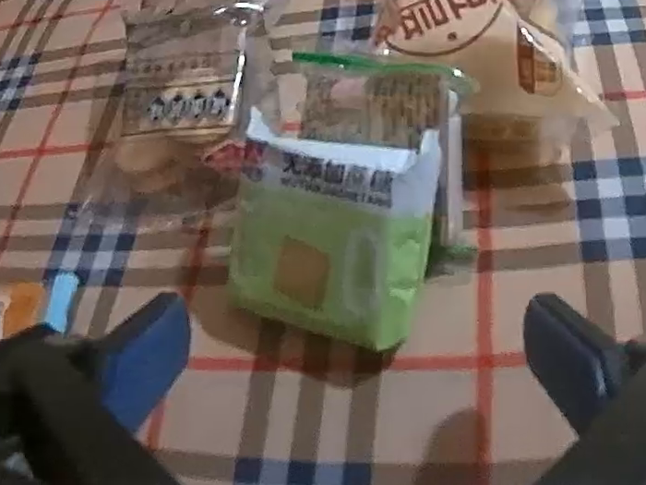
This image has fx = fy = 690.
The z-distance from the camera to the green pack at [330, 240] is 18.4 centimetres.
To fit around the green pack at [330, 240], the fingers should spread 5.7 centimetres.
